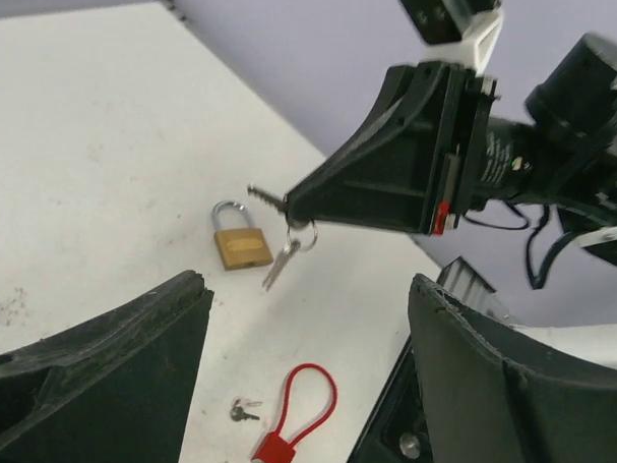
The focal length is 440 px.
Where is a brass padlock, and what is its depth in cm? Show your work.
Pixel: (242, 247)
Edge pixels: (215, 244), (258, 227)
Apparent span = √((258 − 215)² + (244 − 227)²) = 46 px
Real span ≈ 6.2 cm
Depth = focal length × real span / apparent span = 440 × 6.2 / 46 = 59.3 cm
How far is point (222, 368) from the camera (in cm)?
46.8
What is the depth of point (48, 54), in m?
0.588
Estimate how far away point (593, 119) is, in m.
0.264
